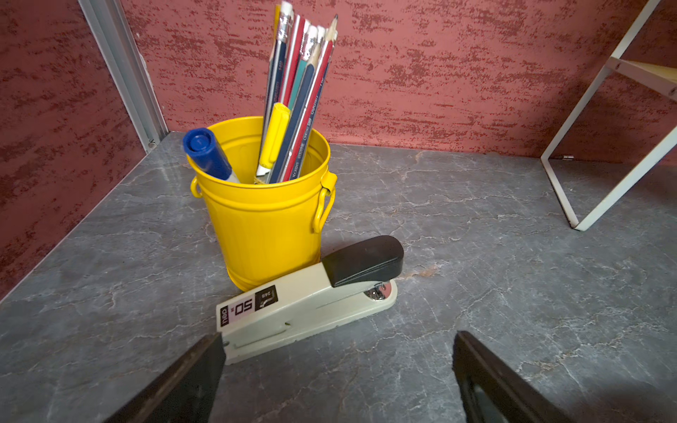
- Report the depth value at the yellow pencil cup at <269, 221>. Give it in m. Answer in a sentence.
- The range from the camera to the yellow pencil cup at <269, 221> is 0.155m.
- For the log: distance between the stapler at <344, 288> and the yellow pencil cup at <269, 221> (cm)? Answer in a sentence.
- Measured in 3D, the distance from the stapler at <344, 288> to the yellow pencil cup at <269, 221> is 7.0cm.
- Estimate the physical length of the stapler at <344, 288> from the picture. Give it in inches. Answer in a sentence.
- A ruler laid along the stapler at <344, 288> would read about 5.4in.
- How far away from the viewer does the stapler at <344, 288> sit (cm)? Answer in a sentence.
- The estimated depth of the stapler at <344, 288> from the camera is 17.3cm.
